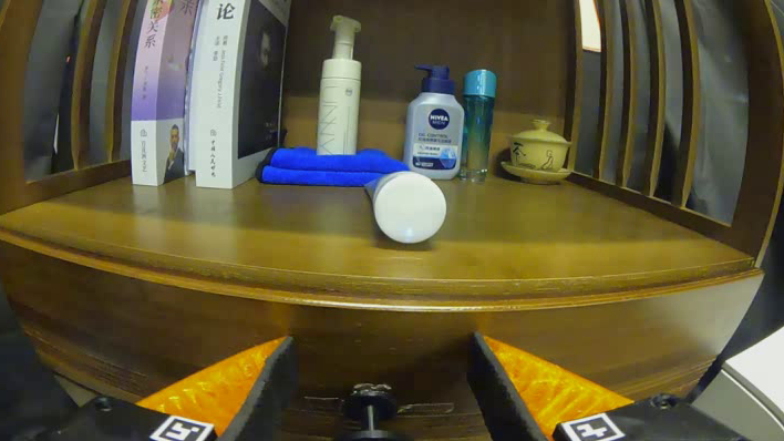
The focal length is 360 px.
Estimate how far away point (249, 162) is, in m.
0.315
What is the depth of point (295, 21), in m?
0.429
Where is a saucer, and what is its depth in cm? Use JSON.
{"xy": [538, 176], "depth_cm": 39.4}
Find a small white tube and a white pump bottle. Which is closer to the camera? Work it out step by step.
Small white tube: pixel (410, 204), depth: about 17.5 cm
White pump bottle: pixel (337, 132), depth: about 36.1 cm
Compare the depths: 17.5 < 36.1
Answer: small white tube
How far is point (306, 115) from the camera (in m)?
0.456
